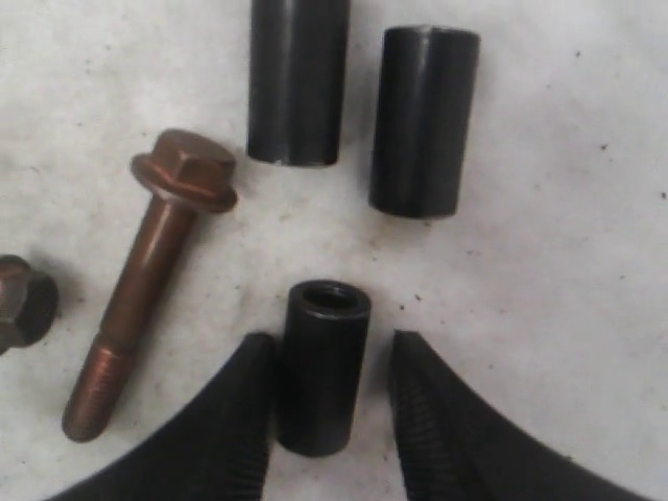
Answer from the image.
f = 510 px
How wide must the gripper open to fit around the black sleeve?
approximately 1.7 cm
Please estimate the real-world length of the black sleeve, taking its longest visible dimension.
approximately 3.8 cm
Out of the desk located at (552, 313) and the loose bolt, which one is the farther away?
the desk
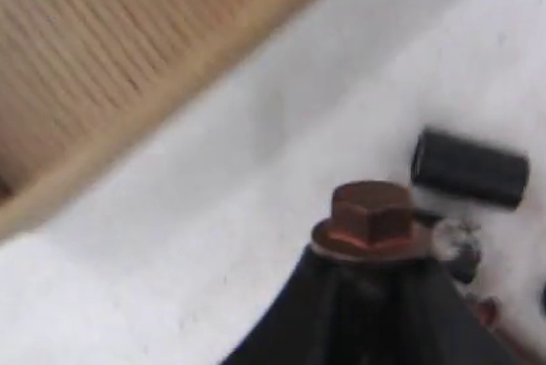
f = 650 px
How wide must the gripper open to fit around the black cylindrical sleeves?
approximately 2.2 cm
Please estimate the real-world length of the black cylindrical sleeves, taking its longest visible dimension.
approximately 3.9 cm
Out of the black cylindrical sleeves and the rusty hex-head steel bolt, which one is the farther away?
the black cylindrical sleeves
